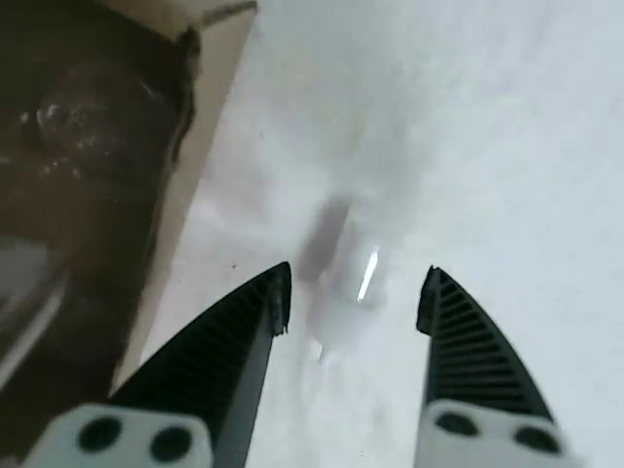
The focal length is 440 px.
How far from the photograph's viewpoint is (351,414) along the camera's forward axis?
0.18 m

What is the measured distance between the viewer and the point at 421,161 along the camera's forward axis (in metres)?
0.14

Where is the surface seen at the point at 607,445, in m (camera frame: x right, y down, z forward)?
(0.122, 0.089, 0.185)

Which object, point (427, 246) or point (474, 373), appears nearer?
point (474, 373)

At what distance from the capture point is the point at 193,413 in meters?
0.08

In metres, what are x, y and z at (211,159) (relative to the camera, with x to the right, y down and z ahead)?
(-0.034, -0.024, 0.140)

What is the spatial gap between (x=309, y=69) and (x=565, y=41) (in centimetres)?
7.2

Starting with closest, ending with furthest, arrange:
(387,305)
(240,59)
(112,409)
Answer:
1. (112,409)
2. (240,59)
3. (387,305)

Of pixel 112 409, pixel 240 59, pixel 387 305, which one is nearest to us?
pixel 112 409

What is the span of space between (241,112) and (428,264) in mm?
80

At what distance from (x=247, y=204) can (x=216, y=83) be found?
39 millimetres

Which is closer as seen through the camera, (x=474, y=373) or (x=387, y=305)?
(x=474, y=373)

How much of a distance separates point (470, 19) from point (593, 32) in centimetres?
3.4

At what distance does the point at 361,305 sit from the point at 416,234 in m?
0.03

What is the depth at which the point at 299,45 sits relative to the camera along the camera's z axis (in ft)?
0.41

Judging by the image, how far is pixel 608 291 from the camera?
0.505 feet

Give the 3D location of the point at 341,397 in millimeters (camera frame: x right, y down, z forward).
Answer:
(9, 67, 181)

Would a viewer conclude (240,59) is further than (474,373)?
Yes

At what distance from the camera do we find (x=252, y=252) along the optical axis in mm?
154

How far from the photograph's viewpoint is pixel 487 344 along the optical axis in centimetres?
10.0

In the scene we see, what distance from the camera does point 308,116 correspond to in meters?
0.13

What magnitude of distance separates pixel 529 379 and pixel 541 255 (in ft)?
0.24

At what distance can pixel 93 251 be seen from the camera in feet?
0.51
